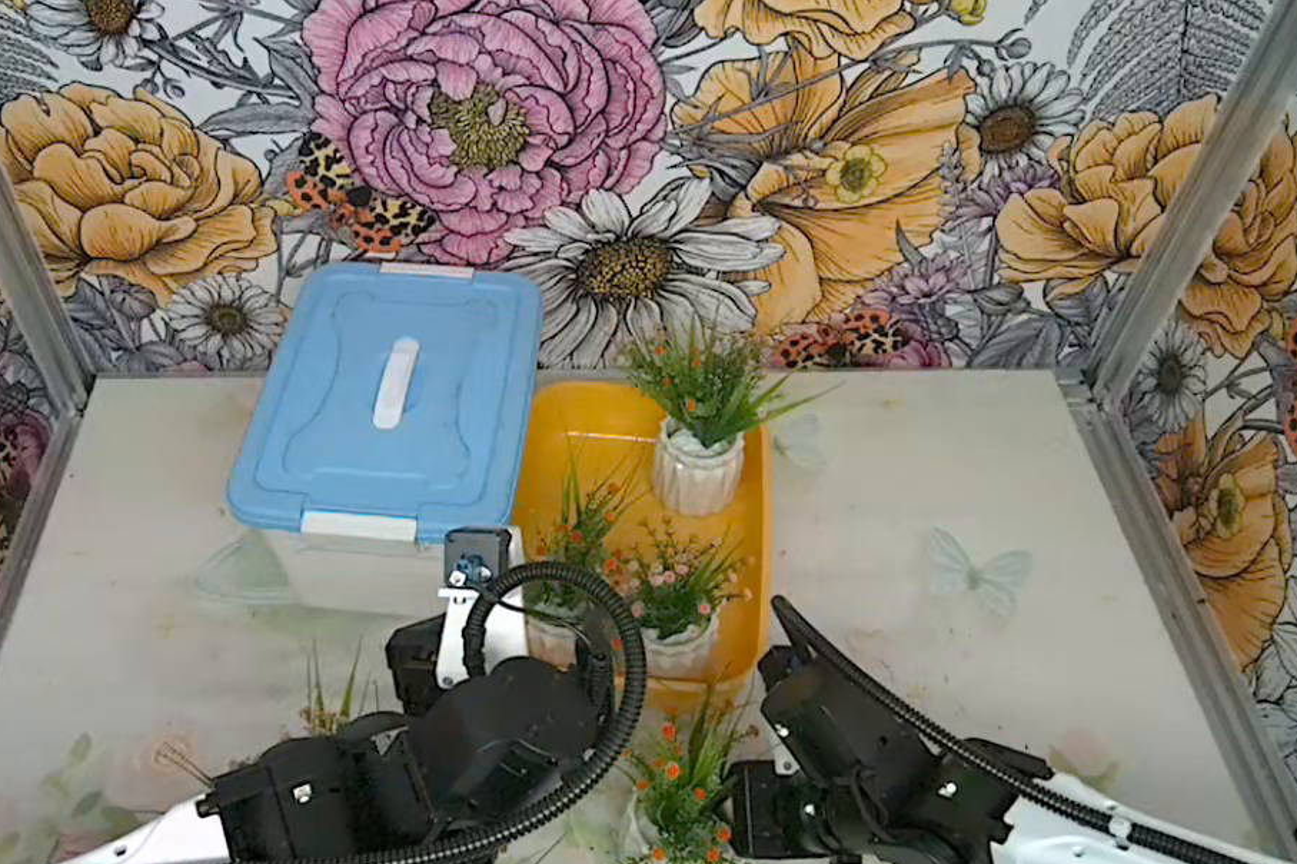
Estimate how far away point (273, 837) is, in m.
0.477
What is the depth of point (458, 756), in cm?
47.7
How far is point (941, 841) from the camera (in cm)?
60.1
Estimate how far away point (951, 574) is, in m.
1.068
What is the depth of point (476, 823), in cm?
49.9
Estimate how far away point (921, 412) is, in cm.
123.5
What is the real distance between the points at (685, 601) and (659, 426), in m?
0.249
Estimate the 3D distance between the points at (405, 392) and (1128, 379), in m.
0.843
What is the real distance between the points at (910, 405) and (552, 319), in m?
0.417
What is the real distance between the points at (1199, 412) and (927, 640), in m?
0.391
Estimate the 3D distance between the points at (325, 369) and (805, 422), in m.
0.534
